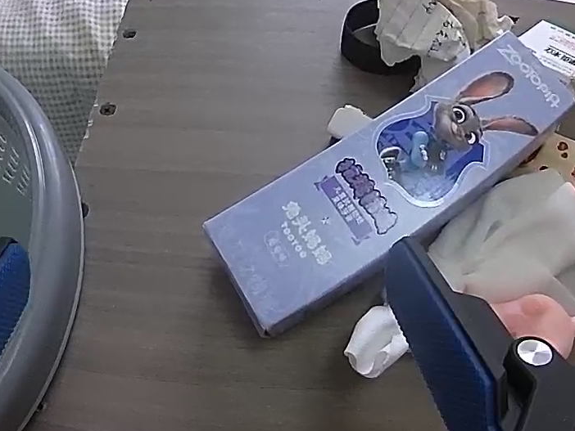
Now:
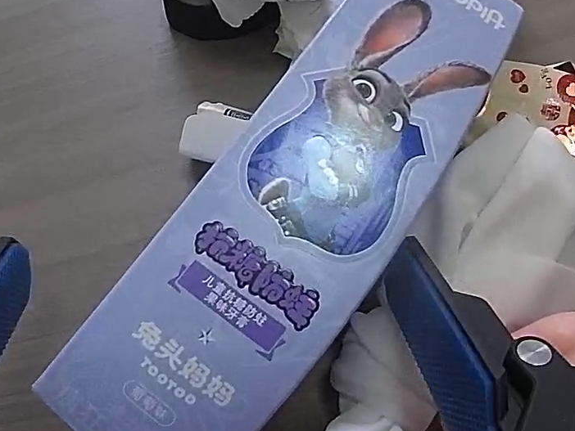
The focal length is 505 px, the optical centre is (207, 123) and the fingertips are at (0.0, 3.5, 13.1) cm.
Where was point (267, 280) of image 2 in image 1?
[371, 199]
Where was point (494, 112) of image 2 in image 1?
[539, 164]
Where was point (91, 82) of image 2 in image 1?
[272, 68]
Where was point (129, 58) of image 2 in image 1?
[304, 61]
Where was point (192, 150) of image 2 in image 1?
[334, 130]
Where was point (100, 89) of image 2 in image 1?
[278, 75]
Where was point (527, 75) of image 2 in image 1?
[569, 147]
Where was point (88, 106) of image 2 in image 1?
[266, 83]
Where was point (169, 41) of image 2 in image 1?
[338, 59]
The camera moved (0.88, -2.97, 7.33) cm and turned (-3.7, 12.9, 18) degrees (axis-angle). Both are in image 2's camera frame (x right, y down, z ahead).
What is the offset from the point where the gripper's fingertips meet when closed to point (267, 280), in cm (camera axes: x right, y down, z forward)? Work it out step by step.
Match in image 1: (371, 199)
Lens distortion: small
With the camera's turn undone = (371, 199) rotated by (3.7, -12.9, -18) degrees = (263, 129)
Shift in y = 129 − 280 = -151 px
Pixels from centre = 129 − 123 = 6 px
Depth = (focal length × move down − pixels from centre × move ahead) ÷ shift = (505 × (-2.97) − 6 × 7.33) ÷ (-151) = (-1499.85 − 43.98) ÷ (-151) = -1543.83 ÷ (-151) = 10.2 cm
Right of the camera ≈ 1.3 cm
Down from the camera ≈ 3.3 cm
From the fingertips = (right, down, depth) − fingertips = (1.3, 3.3, 10.2) − (0.0, 3.5, 13.1) = (1.3, -0.2, -2.9) cm
If I closed now, would that point be between the fingertips? maybe
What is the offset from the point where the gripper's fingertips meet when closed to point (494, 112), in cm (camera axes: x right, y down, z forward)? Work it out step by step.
Match in image 1: (539, 164)
Lens distortion: too large to triangulate
Estimated depth ≈ 13.8 cm
Right of the camera ≈ 8.9 cm
Down from the camera ≈ -0.3 cm
From the fingertips = (right, down, depth) − fingertips = (8.9, -0.3, 13.8) − (0.0, 3.5, 13.1) = (8.9, -3.8, 0.7) cm
If I closed now, would that point be between the fingertips? no
